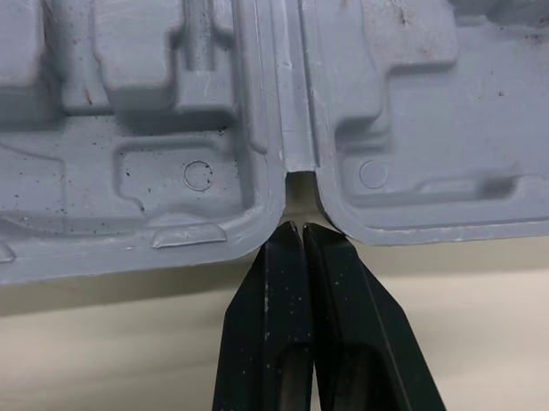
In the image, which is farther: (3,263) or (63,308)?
(63,308)

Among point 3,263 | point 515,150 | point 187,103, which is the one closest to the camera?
point 3,263

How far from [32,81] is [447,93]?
116 mm

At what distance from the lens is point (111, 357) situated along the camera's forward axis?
90 mm

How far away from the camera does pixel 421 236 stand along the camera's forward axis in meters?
0.08

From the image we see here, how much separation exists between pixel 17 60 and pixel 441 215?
0.351ft

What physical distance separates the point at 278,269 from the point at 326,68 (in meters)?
0.05

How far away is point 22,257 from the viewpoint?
0.07m

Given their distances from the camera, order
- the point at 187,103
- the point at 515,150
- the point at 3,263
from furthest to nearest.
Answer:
the point at 515,150, the point at 187,103, the point at 3,263

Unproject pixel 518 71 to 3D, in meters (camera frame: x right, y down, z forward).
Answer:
(0.084, -0.046, 0.117)

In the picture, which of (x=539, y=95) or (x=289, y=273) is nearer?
(x=289, y=273)

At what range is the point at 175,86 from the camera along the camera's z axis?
0.279 ft

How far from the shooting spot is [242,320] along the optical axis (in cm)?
6.3

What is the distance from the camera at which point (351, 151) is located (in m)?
0.10

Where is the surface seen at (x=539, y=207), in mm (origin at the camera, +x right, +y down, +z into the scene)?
(70, 1, 91)

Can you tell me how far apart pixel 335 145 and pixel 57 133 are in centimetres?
7.3

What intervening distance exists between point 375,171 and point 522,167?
5.3 centimetres

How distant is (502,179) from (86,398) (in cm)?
13.4

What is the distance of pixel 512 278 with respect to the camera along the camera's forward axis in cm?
11.8

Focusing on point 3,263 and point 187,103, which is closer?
point 3,263

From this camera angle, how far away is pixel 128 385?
9.1 centimetres

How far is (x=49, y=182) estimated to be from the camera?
90 mm

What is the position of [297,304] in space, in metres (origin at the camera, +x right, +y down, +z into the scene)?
(0.004, 0.018, 0.063)
